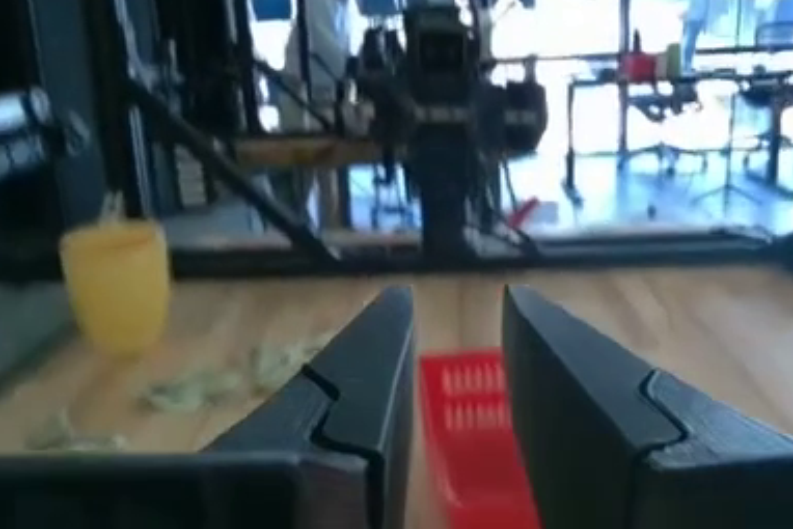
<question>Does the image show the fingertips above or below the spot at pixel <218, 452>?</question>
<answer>above</answer>
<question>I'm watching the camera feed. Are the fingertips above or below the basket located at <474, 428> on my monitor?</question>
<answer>above</answer>
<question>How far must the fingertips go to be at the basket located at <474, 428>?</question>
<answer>around 35.8cm</answer>
